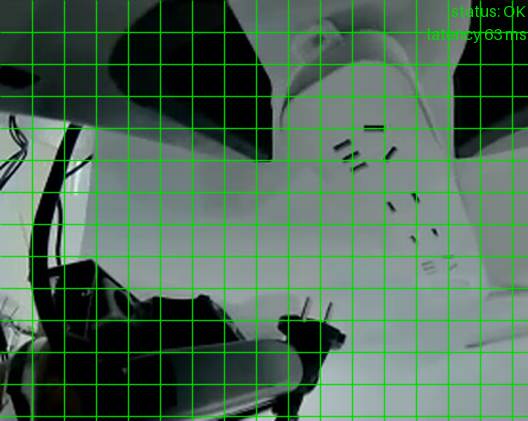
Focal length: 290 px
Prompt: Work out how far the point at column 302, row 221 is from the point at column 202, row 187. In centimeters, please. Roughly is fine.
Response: 8 centimetres

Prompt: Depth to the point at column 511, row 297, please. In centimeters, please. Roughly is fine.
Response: 24 centimetres

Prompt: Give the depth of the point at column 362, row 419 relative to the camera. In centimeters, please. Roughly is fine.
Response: 48 centimetres

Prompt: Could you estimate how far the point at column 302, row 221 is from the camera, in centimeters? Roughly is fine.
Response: 23 centimetres

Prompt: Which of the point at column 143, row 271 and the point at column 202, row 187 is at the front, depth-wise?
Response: the point at column 202, row 187

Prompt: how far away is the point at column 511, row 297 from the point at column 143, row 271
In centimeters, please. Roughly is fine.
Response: 43 centimetres

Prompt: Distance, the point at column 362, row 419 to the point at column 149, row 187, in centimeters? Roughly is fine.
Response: 60 centimetres

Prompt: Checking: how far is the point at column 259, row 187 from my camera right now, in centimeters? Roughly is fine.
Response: 21 centimetres

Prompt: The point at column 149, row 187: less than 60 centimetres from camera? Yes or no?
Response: yes

